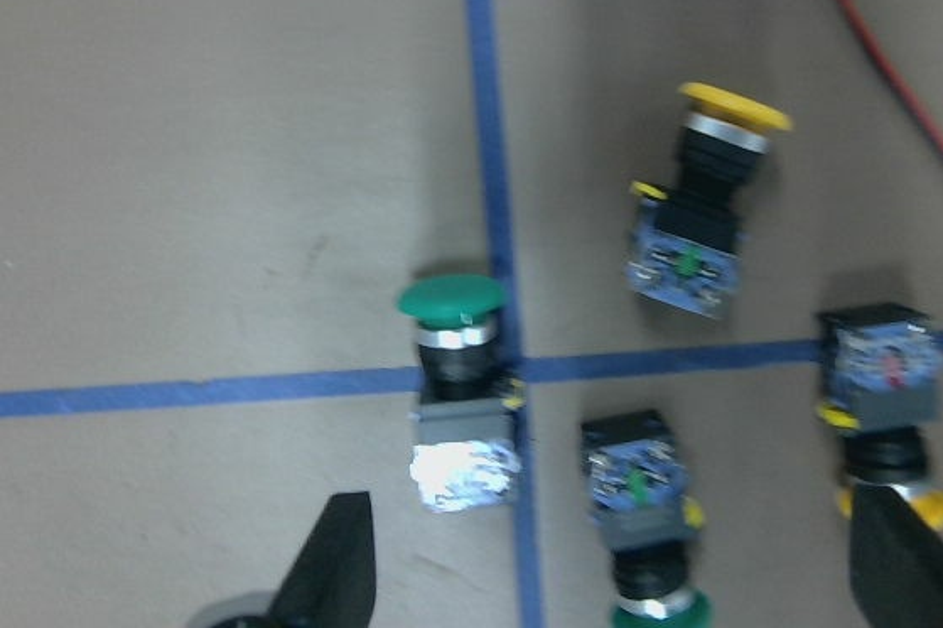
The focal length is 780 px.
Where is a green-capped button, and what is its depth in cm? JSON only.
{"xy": [456, 299], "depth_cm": 26.9}
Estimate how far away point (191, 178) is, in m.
0.288
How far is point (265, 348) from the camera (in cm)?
29.7
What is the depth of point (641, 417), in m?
0.300
